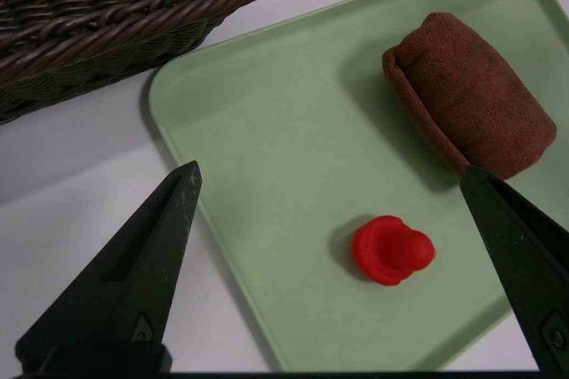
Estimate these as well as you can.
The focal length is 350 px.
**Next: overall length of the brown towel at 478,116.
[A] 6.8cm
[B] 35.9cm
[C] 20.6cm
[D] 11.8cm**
D

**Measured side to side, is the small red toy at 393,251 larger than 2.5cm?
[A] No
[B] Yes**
B

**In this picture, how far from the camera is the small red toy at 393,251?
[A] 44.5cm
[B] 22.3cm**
B

